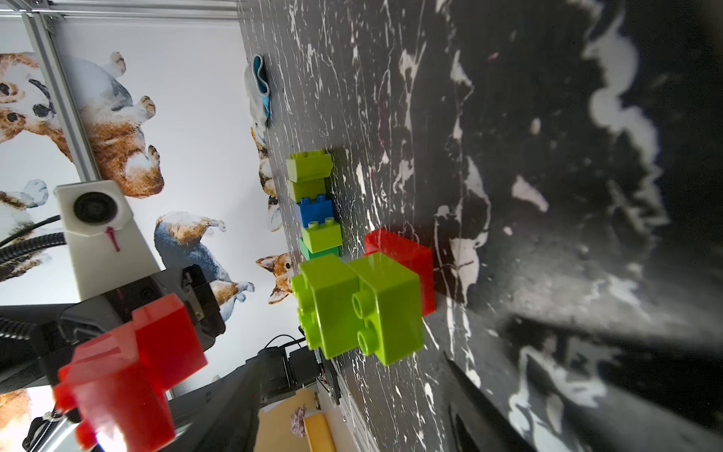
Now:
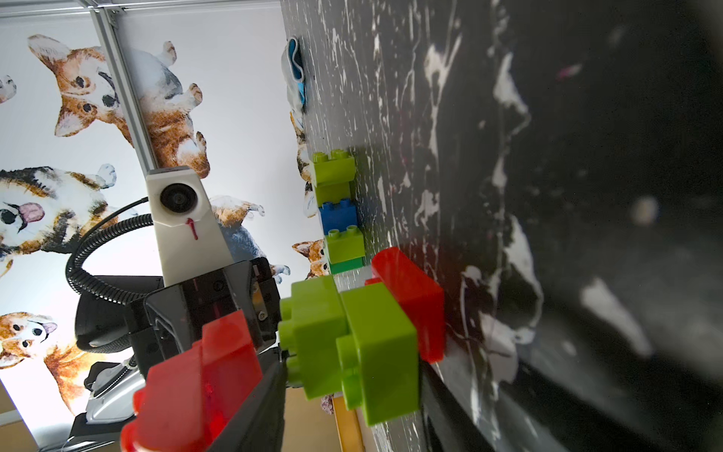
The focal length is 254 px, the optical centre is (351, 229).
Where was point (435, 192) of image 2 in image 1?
[410, 159]
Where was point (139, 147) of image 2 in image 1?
[79, 161]
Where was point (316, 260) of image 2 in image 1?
[282, 274]
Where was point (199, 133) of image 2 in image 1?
[151, 147]
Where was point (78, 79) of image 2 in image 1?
[2, 86]
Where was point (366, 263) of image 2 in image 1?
[343, 252]
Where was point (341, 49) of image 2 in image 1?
[317, 61]
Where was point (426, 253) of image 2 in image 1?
[404, 213]
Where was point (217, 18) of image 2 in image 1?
[172, 33]
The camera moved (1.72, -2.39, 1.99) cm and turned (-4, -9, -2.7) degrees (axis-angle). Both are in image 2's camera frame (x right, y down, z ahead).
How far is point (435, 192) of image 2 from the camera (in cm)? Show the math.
In image 1: (410, 159)
Lens distortion: small
With the camera's turn undone = (410, 159) rotated by (4, 9, 2.7) degrees = (460, 139)
Parallax in y = 139 - 192 = -53 px
Pixels from centre = 139 - 229 = -90 px
Depth = (focal length · move down - pixels from centre · move ahead) / parallax = (254 · (-2.39) - (-90) · 1.99) / (-53) = (-607.06 - (-179.1)) / (-53) = -427.96 / (-53) = 8.1 cm
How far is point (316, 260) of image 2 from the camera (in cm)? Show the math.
In image 1: (282, 274)
Lens distortion: small
With the camera's turn undone = (282, 274) rotated by (4, 9, 2.7) degrees = (322, 253)
Parallax in y = 253 - 260 = -7 px, too small to triangulate
Estimated depth ≈ 83.4 cm
